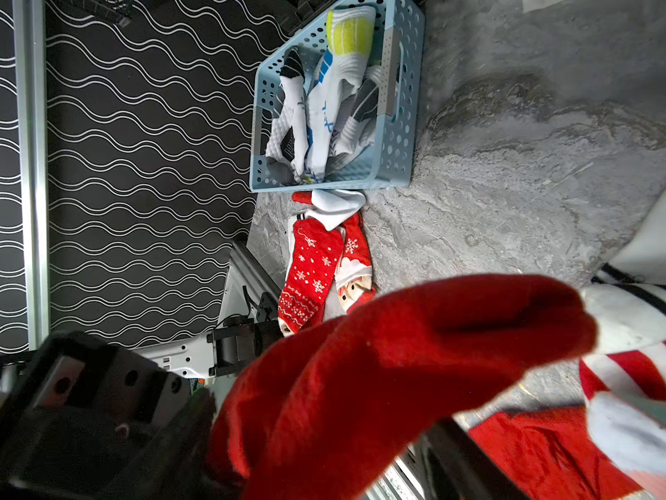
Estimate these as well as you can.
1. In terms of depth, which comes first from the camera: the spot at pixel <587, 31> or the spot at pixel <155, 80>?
spot at pixel <587, 31>
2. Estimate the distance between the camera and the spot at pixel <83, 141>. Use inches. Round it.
18
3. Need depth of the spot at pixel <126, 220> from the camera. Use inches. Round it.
22
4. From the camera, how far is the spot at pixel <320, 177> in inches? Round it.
17
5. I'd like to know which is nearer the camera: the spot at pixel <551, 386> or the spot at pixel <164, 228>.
spot at pixel <551, 386>
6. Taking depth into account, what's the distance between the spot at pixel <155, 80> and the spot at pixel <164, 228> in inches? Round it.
11
